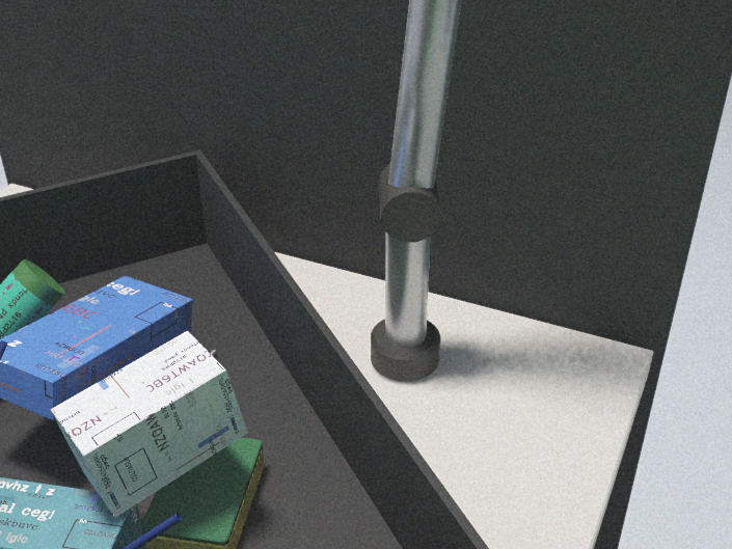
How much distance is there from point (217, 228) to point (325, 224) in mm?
117

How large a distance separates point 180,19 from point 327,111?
6.99 inches

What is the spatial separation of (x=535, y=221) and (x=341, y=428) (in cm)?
28.5

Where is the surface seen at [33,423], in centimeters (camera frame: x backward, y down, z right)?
(-91.1, 13.7, -30.5)

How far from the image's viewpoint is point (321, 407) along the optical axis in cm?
89.9

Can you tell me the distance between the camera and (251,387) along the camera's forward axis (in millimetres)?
949

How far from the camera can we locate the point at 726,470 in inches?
75.96

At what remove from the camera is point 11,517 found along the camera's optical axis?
0.734m

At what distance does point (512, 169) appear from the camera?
3.111 feet

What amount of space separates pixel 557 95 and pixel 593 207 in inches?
4.55

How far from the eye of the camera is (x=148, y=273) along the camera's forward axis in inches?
43.10

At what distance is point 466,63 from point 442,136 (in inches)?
3.20

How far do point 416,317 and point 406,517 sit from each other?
0.716 ft

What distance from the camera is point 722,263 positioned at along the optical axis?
8.112 feet

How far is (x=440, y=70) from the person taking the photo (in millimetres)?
777

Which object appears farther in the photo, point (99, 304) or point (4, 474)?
point (99, 304)

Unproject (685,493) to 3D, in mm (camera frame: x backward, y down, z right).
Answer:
(-1884, 417, 608)

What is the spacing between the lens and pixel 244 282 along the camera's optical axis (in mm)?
1031

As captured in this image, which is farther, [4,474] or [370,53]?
[370,53]

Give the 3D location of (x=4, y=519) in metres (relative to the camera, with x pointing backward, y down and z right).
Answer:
(-0.732, 0.181, -0.267)
